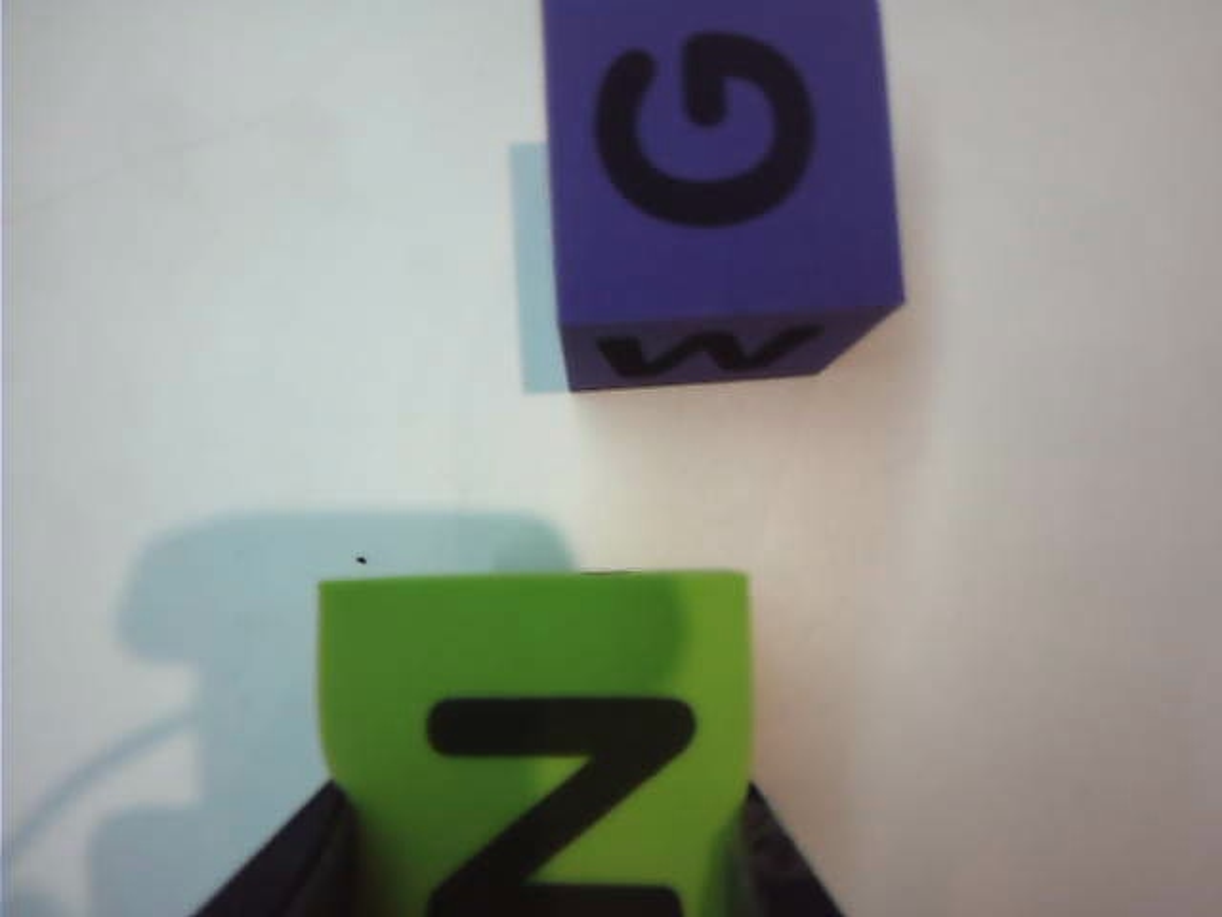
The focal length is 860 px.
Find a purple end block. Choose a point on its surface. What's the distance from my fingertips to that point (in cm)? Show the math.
Where the fingertips would meet: at (542, 808), depth: about 9.5 cm
Purple end block: at (728, 237), depth: about 12.5 cm
Ahead = object depth - fingertip depth = 12.5 - 9.5 = 3.0 cm
Right of the fingertips: about 2.4 cm
Down from the fingertips: about -7.0 cm
Total distance = sqrt(ahead^2 + right^2 + down^2) = sqrt(3.0^2 + 2.4^2 + (-7.0)^2) = 8.0 cm
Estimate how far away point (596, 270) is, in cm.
12.4
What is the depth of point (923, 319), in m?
0.18
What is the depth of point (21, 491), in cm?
16.7
